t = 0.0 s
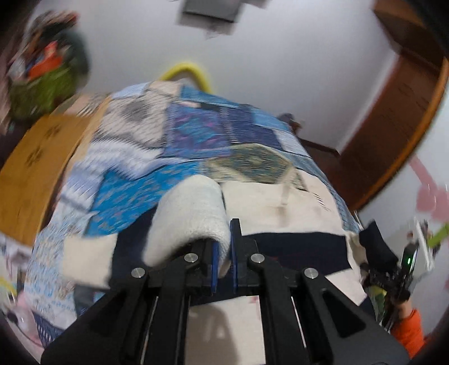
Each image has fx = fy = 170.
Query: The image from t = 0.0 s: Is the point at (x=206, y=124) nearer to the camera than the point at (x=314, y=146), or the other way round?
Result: Pretty sure it's the point at (x=206, y=124).
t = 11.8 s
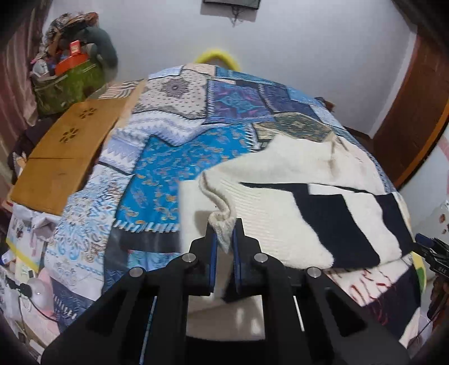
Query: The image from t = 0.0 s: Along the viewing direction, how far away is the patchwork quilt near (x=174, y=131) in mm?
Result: That's 478 mm.
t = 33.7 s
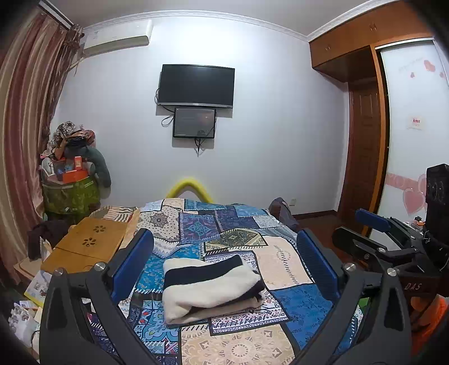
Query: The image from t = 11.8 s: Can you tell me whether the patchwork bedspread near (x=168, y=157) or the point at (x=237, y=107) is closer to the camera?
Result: The closer one is the patchwork bedspread near (x=168, y=157).
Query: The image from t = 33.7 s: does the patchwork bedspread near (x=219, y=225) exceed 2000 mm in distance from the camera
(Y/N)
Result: N
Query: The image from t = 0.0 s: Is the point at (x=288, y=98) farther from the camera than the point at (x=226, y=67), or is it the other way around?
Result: It's the point at (x=288, y=98).
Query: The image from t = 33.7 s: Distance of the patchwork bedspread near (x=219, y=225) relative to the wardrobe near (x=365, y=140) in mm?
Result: 2186 mm
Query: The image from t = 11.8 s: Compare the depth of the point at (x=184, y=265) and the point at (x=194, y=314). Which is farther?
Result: The point at (x=194, y=314) is more distant.
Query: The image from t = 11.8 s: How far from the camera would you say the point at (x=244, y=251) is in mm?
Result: Its depth is about 81 mm.
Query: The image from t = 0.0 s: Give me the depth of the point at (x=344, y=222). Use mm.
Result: Depth: 357 mm.
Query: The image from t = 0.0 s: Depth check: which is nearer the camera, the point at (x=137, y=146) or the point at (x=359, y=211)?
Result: The point at (x=137, y=146) is nearer the lens.
